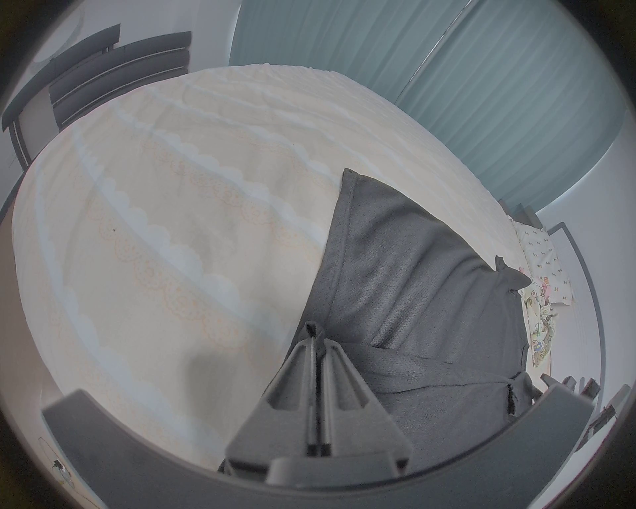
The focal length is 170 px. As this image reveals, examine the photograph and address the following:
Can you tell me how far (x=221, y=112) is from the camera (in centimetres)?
17.3

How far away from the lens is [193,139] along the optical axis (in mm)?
134

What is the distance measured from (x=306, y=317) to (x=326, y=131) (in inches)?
9.88

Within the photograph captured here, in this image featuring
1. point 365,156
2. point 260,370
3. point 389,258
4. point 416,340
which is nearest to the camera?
point 260,370

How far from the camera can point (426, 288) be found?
0.15 m

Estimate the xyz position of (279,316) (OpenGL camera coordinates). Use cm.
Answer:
(-2.3, -3.8, -10.1)

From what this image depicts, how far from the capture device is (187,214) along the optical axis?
0.10 metres

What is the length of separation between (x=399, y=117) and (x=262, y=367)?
0.94 metres

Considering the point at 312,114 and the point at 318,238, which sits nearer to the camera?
the point at 318,238

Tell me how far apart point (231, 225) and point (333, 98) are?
0.45 m

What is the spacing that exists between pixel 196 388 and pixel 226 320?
42 mm

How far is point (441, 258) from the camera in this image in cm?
17.6

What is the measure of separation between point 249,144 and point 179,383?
20.6 centimetres

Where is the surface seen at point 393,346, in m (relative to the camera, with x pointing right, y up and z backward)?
(0.056, -0.067, -0.110)

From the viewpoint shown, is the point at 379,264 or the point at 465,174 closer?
the point at 379,264

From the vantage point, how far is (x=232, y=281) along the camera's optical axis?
0.323 ft

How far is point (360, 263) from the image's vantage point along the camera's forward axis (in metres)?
0.13

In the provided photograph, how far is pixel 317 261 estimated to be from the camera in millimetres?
128

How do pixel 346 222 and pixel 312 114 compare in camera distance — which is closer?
pixel 346 222

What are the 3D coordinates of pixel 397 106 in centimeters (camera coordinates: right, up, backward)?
(61.1, 112.5, -98.0)

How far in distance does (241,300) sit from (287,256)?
0.04 meters

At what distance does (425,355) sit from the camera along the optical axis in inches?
4.36

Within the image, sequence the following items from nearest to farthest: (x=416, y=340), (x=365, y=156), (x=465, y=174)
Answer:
(x=416, y=340), (x=365, y=156), (x=465, y=174)
